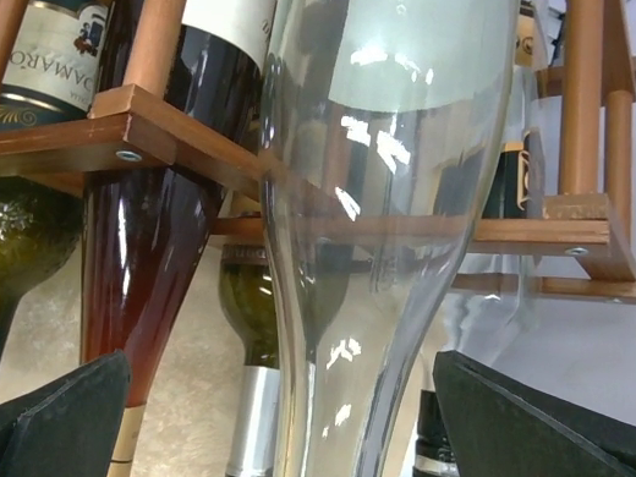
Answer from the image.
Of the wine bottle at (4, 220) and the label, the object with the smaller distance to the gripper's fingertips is the label.
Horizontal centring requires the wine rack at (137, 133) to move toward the right.
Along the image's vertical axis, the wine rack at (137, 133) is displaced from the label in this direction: up.
